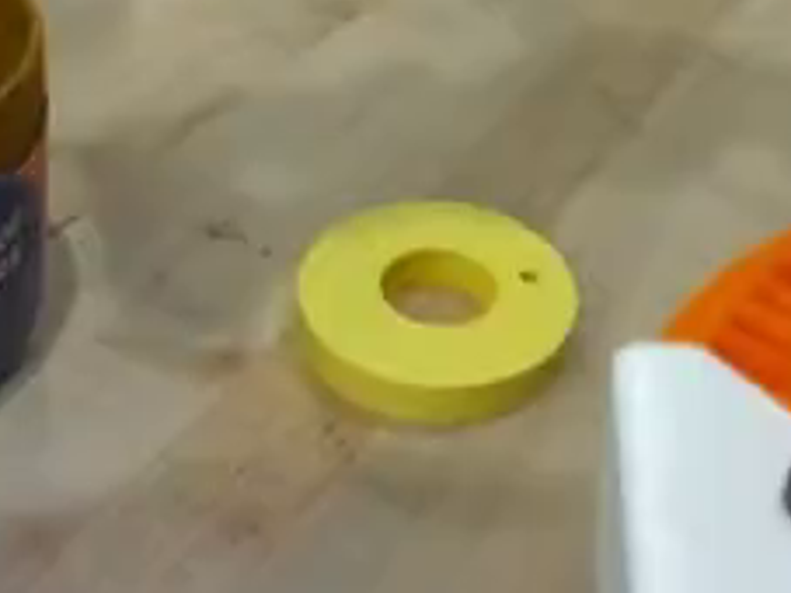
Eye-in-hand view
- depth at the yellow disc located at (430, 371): 37 centimeters
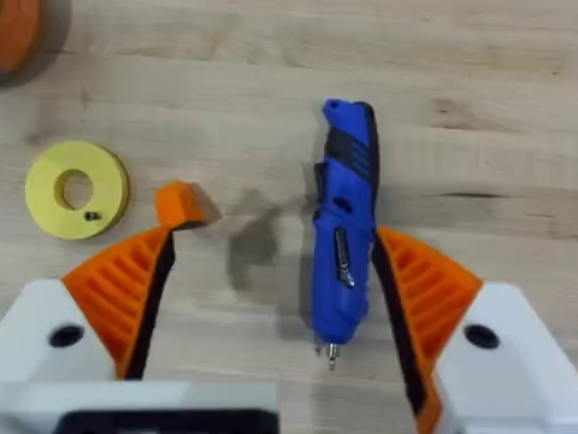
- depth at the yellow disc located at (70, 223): 39 centimeters
